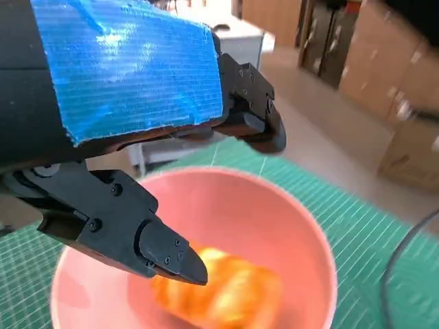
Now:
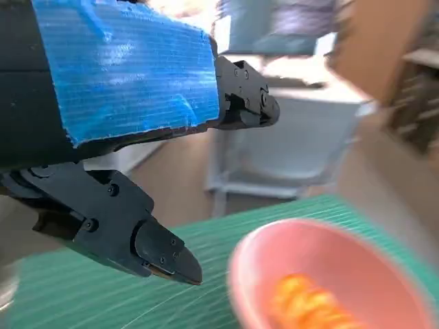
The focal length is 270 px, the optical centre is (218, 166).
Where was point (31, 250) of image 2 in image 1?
out of view
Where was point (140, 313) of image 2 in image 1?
out of view
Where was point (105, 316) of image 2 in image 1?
out of view
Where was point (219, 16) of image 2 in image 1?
out of view
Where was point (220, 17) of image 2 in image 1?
out of view
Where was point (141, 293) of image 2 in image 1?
out of view
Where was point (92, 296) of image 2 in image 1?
out of view
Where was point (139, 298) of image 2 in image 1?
out of view
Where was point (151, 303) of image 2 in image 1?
out of view
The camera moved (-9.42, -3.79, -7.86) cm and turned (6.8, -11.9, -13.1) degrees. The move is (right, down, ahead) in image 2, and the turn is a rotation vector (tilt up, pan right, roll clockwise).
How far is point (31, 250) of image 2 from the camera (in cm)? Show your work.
Match in image 1: out of view, so can't triangulate
Depth by eye ≈ 108.6 cm
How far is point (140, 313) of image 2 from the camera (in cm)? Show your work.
Match in image 1: out of view, so can't triangulate
Depth by eye ≈ 31.0 cm
